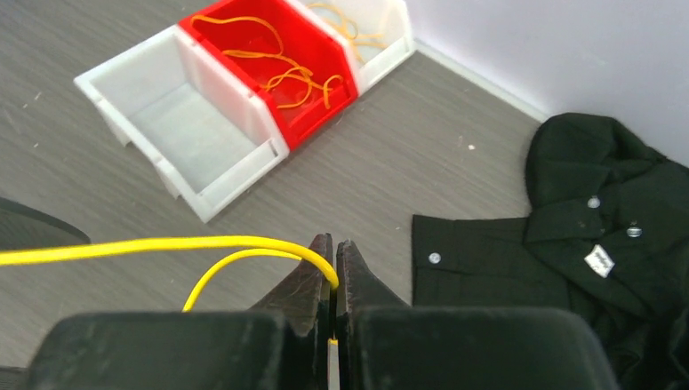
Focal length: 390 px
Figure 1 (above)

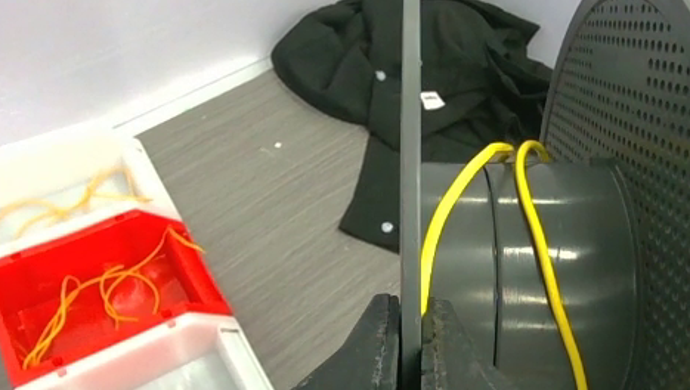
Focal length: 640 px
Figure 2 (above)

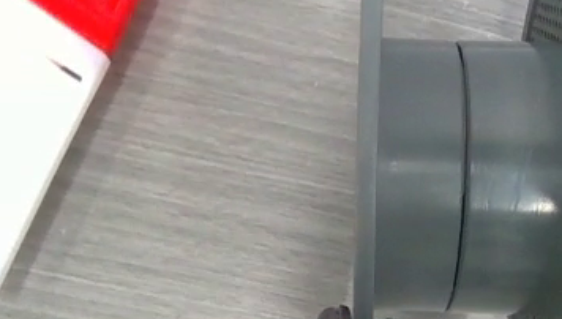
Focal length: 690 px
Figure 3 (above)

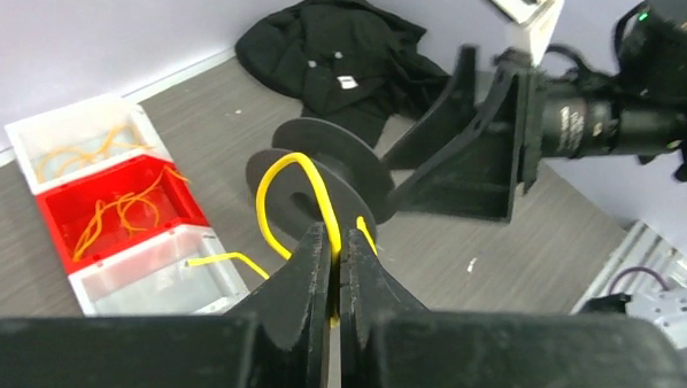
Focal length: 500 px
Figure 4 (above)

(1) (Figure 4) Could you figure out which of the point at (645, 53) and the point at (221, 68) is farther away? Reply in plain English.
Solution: Probably the point at (221, 68).
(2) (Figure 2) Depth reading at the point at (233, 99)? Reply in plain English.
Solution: Approximately 82.5 cm.
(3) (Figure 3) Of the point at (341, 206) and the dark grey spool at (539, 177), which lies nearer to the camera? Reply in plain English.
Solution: That's the dark grey spool at (539, 177).
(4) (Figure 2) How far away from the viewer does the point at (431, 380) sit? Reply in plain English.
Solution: That's 9.1 cm.
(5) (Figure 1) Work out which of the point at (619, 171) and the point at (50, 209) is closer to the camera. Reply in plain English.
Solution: The nearer one is the point at (50, 209).
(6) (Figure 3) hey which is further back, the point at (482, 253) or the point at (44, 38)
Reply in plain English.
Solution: The point at (44, 38) sits farther back.
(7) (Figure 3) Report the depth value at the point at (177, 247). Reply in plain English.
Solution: Its depth is about 32.9 cm.
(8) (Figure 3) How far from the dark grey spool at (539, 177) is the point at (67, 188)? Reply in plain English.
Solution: Estimated: 24.3 cm.
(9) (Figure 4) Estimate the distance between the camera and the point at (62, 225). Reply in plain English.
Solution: It's 65.1 cm away.
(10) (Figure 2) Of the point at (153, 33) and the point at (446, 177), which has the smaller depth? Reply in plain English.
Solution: It's the point at (446, 177).
